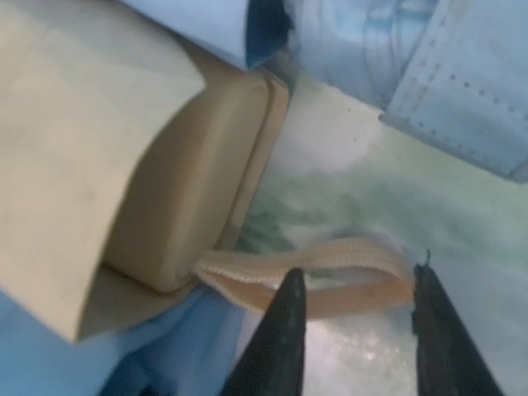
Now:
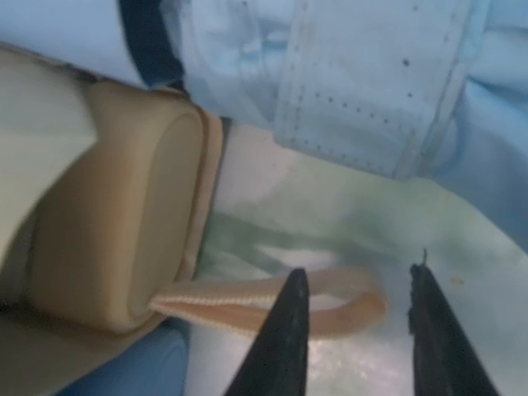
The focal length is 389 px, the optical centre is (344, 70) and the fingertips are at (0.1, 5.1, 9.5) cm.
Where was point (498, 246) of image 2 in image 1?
out of view
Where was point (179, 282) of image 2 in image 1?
[220, 251]
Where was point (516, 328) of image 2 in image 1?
out of view
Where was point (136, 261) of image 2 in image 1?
[194, 221]
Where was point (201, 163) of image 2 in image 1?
[259, 135]
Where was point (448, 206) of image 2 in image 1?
out of view
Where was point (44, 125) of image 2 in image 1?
[151, 62]
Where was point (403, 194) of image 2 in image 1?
[491, 192]
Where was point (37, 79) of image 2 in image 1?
[134, 19]
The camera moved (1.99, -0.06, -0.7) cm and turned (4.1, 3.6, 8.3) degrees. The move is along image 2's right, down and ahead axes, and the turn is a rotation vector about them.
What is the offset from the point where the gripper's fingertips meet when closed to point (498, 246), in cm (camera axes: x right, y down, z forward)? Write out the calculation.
Match in image 1: out of view, so can't triangulate
Estimated depth: about 10.7 cm
Right of the camera: about 4.2 cm
Down from the camera: about 4.5 cm
Offset = (right, down, depth) - fingertips = (4.2, 4.5, 10.7) - (0.1, 5.1, 9.5) = (4.1, -0.6, 1.2) cm
Between the fingers? maybe
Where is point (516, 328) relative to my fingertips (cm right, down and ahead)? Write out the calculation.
Match in image 1: out of view, so can't triangulate
Estimated depth: about 10.5 cm
Right of the camera: about 4.6 cm
Down from the camera: about 6.5 cm
Offset = (right, down, depth) - fingertips = (4.6, 6.5, 10.5) - (0.1, 5.1, 9.5) = (4.5, 1.4, 1.0) cm
Between the fingers? maybe
